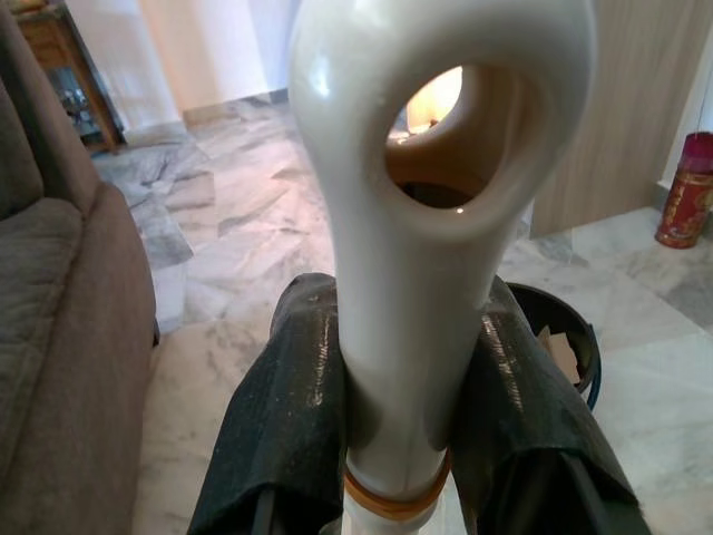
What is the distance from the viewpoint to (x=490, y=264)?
6.1cm

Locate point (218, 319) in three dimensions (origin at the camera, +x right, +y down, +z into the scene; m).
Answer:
(-0.396, 0.151, 1.263)

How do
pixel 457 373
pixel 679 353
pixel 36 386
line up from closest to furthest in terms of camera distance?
pixel 457 373, pixel 36 386, pixel 679 353

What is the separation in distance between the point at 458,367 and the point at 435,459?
0.020m

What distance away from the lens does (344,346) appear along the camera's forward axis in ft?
0.224

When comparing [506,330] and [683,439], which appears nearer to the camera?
[506,330]

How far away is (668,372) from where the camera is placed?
94.3 cm

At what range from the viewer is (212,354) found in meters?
1.162

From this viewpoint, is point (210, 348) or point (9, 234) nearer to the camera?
point (9, 234)

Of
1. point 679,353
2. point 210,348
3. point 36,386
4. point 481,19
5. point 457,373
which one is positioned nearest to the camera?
point 481,19

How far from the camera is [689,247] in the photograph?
4.118ft

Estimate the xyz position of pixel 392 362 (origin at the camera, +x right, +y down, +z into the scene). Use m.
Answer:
(0.004, 0.014, 0.064)

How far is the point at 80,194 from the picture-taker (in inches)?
35.14

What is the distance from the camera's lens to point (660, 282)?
1163 mm

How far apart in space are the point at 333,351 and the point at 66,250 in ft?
2.950

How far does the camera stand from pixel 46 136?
848mm

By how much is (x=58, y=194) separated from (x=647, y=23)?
1322mm

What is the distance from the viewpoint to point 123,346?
33.42 inches

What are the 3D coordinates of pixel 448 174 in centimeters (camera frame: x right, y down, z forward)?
(1.2, -1.3, 6.3)

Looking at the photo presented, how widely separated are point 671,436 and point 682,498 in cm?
11.1

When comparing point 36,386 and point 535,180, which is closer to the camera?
point 535,180

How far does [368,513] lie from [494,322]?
0.049 meters

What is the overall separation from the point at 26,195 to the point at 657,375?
4.207ft
